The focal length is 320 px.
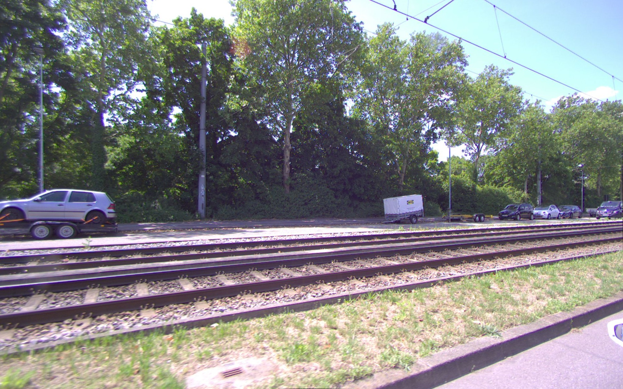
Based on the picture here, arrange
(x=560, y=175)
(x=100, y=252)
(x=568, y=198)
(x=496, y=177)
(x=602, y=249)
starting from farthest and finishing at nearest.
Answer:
(x=568, y=198)
(x=496, y=177)
(x=560, y=175)
(x=602, y=249)
(x=100, y=252)

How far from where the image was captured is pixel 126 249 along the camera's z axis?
813cm

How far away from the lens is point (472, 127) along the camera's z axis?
3343 centimetres

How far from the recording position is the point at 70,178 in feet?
73.0

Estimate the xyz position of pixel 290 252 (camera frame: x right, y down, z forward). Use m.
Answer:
(-0.56, 1.28, 7.73)

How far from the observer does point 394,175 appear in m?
30.3

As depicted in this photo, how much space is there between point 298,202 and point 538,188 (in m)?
41.7

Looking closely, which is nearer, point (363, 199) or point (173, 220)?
point (173, 220)

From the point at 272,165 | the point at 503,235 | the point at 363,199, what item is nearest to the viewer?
the point at 503,235

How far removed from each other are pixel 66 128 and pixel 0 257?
1944 cm

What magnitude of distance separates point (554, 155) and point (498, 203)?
1498cm

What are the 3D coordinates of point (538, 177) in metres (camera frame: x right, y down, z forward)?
(33.62, -2.78, 47.75)

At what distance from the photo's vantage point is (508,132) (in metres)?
42.2

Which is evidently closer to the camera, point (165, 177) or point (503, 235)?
point (503, 235)

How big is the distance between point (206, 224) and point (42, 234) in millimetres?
6883

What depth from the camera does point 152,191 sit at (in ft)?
72.9

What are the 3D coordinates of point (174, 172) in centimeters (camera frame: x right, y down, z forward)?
(-961, -164, 2207)

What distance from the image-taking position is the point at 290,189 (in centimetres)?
2474

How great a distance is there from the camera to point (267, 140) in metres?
22.4

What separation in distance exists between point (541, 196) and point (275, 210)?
42562 mm

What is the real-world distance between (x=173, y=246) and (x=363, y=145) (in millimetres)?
19989

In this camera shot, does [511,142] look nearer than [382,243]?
No

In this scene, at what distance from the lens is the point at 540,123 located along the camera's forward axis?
43.3m
